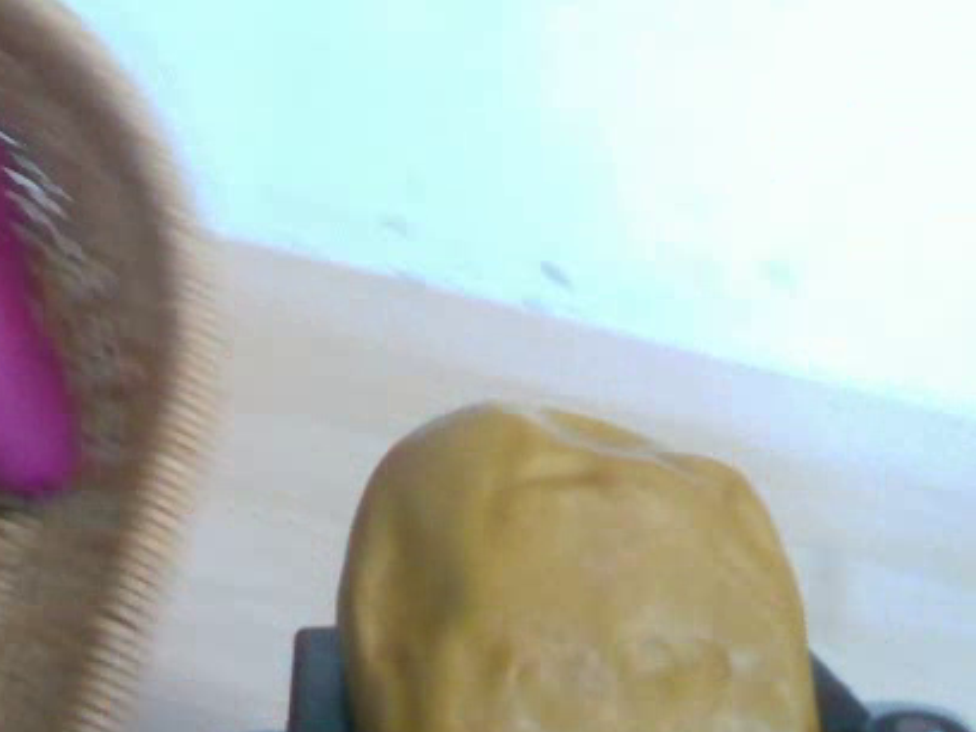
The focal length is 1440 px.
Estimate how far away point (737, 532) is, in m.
0.156
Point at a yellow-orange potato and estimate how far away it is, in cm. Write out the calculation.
Pixel: (572, 656)
Opposite edges: (344, 669), (806, 653)
Size in pixels = √((806 - 344)² + (669 - 653)²) = 462 px
Real size ≈ 4.7 cm
Distance = focal length × real size / size in pixels = 1440 × 4.7 / 462 = 14.6 cm
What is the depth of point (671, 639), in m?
0.144
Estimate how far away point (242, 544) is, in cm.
38.4
